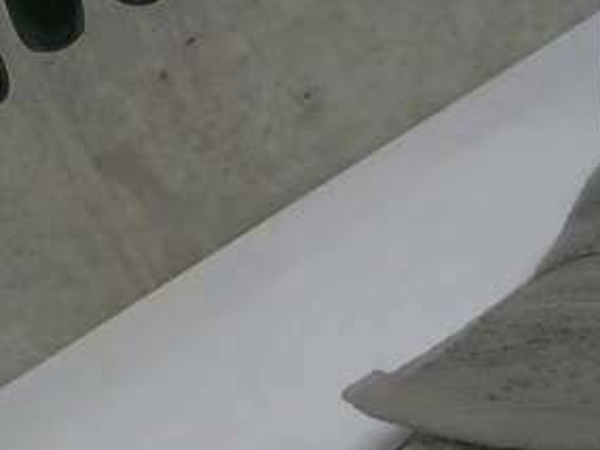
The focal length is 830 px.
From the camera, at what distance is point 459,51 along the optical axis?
0.849m

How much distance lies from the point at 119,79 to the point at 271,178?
6.25 inches

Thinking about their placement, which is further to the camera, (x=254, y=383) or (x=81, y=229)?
(x=81, y=229)

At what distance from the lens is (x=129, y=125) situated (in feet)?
2.319

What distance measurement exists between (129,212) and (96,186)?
3.5cm

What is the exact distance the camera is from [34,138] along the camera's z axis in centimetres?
67.4

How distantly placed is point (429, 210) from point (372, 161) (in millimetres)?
217

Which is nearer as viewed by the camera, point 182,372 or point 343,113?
point 182,372

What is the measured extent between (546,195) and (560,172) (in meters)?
0.030

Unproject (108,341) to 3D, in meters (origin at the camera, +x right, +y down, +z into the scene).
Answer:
(-0.151, 0.092, 0.649)

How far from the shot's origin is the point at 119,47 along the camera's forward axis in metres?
0.702

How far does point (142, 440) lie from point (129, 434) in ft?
0.053

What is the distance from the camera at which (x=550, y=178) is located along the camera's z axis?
0.498 m

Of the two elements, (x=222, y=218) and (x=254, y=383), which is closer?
(x=254, y=383)

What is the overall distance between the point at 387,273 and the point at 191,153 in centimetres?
29.0

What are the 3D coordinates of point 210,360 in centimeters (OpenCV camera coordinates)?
(-5.7, 8.7, 52.7)

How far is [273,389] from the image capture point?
44.7 centimetres

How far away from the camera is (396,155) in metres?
0.752

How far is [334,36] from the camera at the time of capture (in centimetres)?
78.8

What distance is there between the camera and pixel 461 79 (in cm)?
85.2

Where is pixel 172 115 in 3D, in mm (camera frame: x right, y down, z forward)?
(-109, -93, 723)
